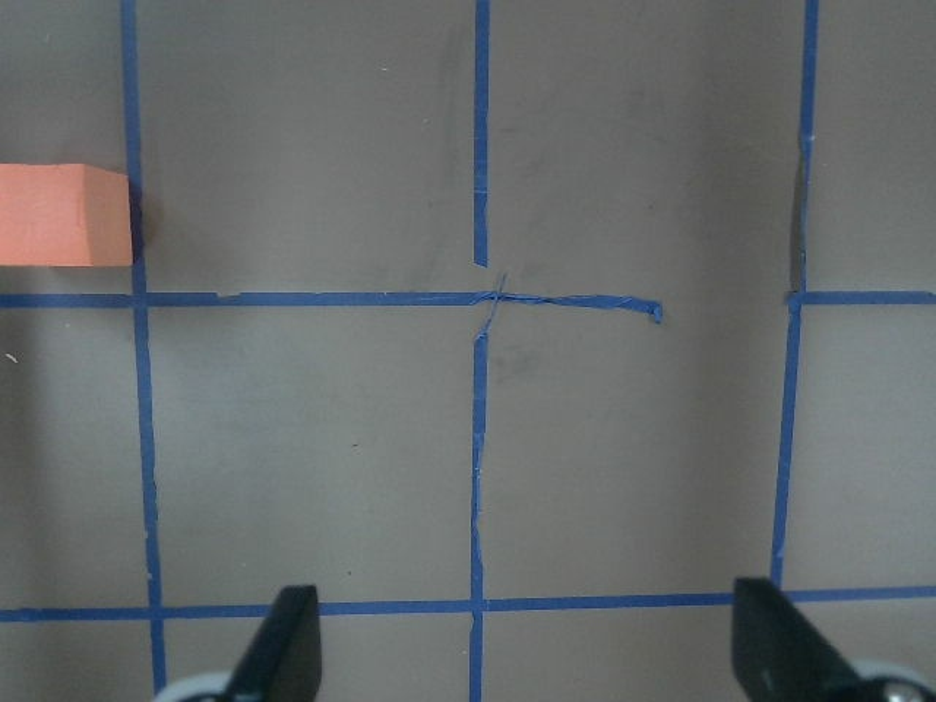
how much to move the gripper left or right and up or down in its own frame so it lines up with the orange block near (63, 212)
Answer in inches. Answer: Shift 10.5 in to the left and 4.6 in up.
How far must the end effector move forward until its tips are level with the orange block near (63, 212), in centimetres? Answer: About 26.8 cm.
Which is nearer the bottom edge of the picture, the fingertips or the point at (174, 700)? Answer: The point at (174, 700) is nearer the bottom of the picture than the fingertips.
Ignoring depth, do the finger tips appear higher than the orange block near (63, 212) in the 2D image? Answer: No.
